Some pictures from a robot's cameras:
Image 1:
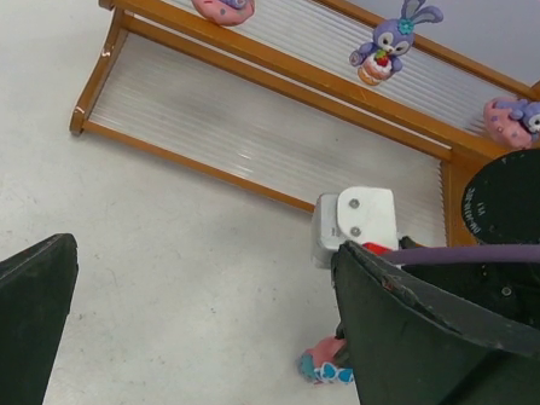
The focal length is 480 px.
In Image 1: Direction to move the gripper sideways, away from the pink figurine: left.
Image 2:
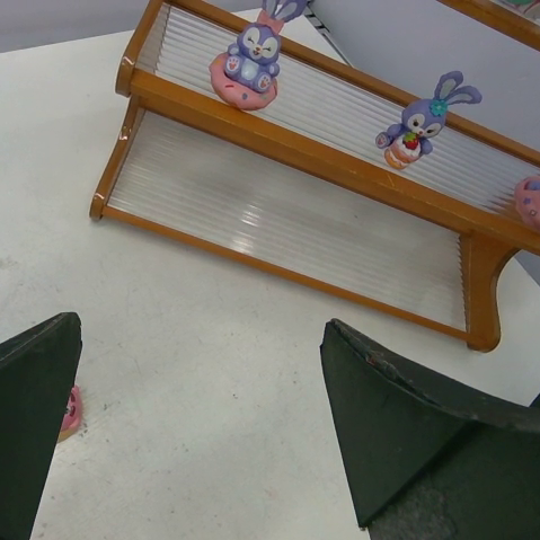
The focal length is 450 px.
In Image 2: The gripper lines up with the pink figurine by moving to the left.
